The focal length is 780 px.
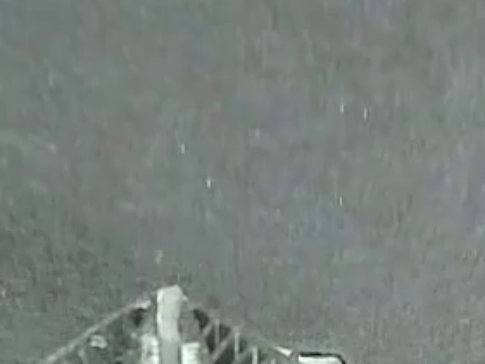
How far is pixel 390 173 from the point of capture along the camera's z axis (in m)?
0.206

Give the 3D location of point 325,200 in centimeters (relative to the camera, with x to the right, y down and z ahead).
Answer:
(2.2, 0.5, 21.0)

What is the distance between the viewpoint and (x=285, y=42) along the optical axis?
191mm

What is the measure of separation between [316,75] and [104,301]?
9.1 cm

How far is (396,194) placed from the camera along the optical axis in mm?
209

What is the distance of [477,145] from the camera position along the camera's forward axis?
0.202m

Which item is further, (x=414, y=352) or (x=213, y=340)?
(x=414, y=352)

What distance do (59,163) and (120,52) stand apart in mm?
35

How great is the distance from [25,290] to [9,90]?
6.1 cm

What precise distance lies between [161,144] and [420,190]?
70 mm

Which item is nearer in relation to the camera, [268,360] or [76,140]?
[268,360]

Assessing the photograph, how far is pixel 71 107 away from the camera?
0.200 metres

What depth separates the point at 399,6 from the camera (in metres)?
0.187

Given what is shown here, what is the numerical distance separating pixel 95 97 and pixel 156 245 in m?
0.045

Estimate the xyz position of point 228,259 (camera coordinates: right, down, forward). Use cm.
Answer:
(-0.4, 2.2, 22.0)

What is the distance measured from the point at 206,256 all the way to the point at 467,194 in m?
0.074

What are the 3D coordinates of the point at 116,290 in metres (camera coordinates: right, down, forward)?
(-0.037, 0.032, 0.225)

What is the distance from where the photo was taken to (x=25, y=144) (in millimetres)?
205

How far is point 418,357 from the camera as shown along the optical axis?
0.233 metres

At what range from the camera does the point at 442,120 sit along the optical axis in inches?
7.85
